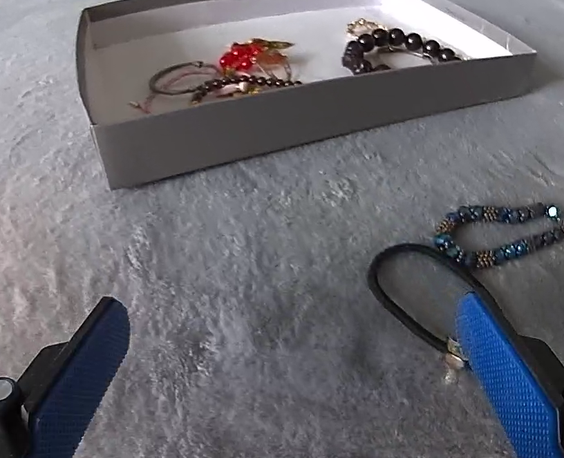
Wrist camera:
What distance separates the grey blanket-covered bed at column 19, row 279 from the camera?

Depth: 14.8 cm.

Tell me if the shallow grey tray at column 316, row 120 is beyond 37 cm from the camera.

no

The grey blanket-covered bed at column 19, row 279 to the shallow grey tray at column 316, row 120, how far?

Approximately 15.4 cm.

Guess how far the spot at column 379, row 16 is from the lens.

I'd say 35.2 cm.

